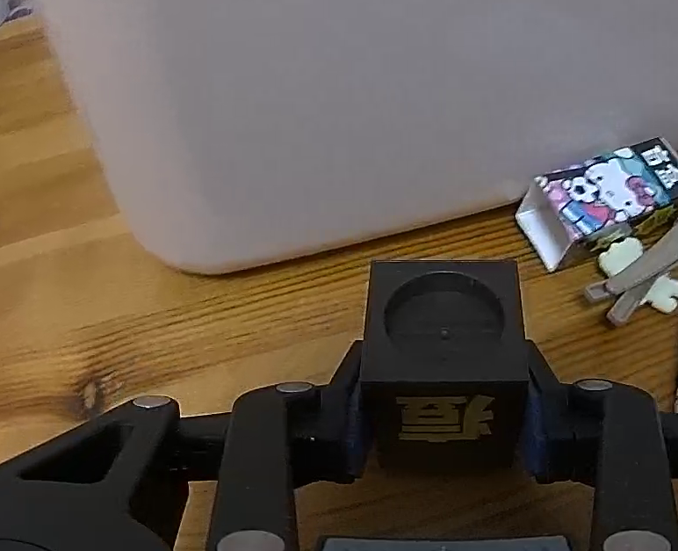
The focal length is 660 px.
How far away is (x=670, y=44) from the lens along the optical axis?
0.541 ft

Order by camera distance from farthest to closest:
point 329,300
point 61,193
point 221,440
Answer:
point 61,193
point 329,300
point 221,440

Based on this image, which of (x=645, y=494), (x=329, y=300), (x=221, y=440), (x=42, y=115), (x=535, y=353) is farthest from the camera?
(x=42, y=115)

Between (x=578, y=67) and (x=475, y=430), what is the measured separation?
0.336 ft

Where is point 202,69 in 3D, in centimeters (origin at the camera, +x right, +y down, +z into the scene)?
(-3.1, -4.4, 13.7)

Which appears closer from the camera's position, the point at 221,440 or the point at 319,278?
the point at 221,440

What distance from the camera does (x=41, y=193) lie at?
0.241m

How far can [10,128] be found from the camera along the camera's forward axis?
0.907 feet

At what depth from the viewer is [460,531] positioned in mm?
144

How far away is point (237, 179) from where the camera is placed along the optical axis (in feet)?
0.542

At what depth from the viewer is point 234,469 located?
0.082 meters

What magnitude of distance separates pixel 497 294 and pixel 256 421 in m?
0.055

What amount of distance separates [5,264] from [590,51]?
206 millimetres

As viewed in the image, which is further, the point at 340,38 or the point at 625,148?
the point at 625,148

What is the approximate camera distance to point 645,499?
6.8 centimetres

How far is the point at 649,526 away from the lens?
0.063 m

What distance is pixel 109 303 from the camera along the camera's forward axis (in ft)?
0.660

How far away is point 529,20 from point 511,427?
95 millimetres

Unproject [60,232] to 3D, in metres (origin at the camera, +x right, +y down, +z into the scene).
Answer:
(-0.103, -0.013, 0.225)

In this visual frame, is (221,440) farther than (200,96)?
No

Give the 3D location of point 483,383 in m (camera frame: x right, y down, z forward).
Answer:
(0.025, 0.019, 0.113)

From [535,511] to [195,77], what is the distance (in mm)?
127

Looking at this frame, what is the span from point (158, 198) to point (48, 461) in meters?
0.095
